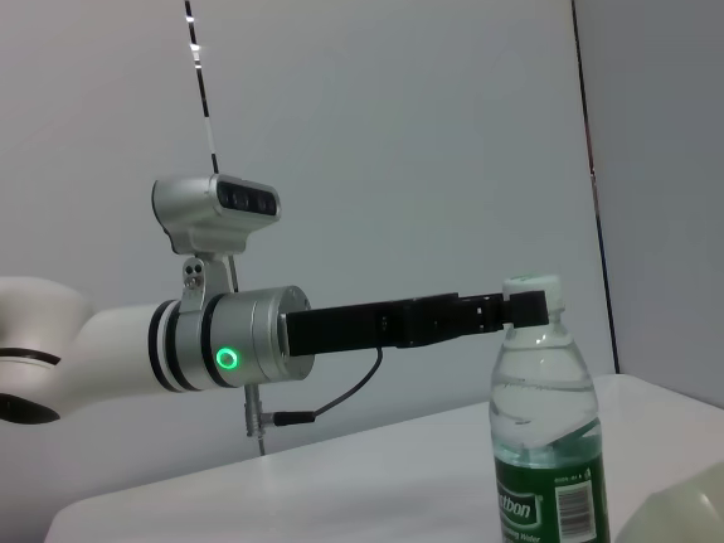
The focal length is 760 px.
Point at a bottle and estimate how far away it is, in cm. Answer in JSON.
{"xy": [544, 407], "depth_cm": 41.2}
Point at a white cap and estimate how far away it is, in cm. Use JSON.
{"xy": [549, 285], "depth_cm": 41.7}
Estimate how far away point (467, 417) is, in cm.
76.5
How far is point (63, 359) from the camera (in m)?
0.462
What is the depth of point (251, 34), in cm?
76.7
